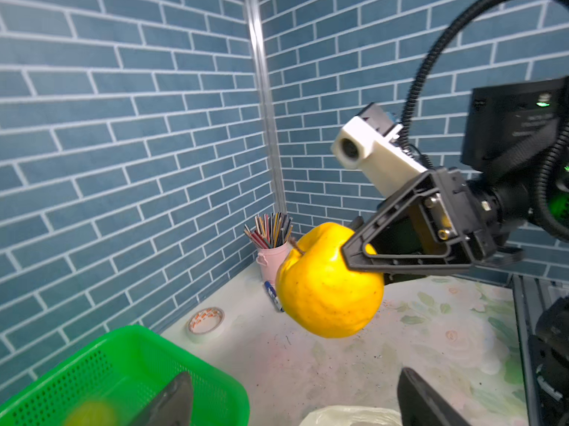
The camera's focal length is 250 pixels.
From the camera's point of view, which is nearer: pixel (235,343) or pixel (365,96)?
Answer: Pixel (235,343)
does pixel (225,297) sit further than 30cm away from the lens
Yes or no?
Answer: Yes
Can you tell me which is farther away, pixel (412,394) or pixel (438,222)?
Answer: Pixel (438,222)
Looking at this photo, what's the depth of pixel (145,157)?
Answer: 59.4cm
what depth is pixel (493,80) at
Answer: 52.7cm
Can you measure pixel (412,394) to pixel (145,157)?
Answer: 65.4cm
